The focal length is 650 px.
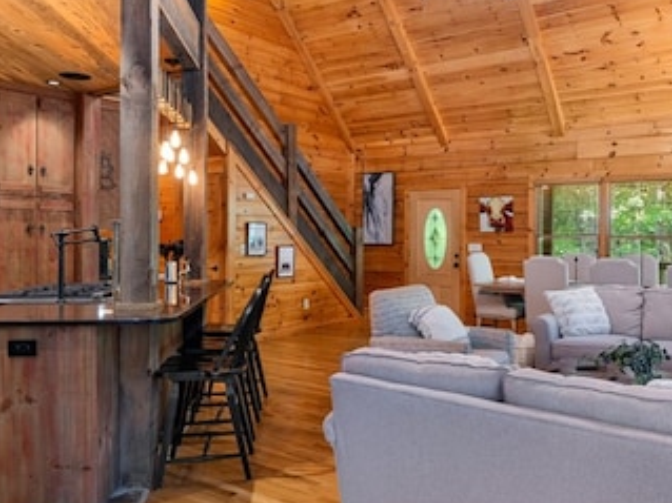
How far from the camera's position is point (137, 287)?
338 centimetres

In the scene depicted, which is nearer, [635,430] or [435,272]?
[635,430]

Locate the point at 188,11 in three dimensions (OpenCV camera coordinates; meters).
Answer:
(-1.03, -1.71, 4.63)

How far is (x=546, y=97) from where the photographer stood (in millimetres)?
7674

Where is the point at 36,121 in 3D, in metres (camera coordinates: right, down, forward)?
(-2.69, -1.19, 6.06)

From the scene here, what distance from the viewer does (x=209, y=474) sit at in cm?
362

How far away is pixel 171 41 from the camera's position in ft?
13.9

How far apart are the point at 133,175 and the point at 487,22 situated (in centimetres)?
519

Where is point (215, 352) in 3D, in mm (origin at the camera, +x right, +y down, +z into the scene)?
(-712, 606, 3987)

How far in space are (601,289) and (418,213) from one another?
4387 millimetres

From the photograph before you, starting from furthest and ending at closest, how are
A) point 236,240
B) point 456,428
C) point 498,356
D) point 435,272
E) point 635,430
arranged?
point 435,272, point 236,240, point 498,356, point 456,428, point 635,430

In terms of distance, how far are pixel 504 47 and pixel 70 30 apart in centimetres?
496

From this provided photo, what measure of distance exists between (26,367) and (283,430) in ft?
5.87

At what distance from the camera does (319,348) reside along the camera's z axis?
7.08m

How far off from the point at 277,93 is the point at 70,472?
654 cm

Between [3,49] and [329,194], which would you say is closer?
[3,49]

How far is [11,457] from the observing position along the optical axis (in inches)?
121

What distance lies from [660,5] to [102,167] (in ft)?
18.9

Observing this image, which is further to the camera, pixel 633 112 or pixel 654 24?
pixel 633 112

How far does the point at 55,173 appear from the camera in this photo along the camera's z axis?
245 inches

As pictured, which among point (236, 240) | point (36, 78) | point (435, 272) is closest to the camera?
point (36, 78)

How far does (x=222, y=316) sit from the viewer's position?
7023 mm

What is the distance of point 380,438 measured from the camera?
2.42 m
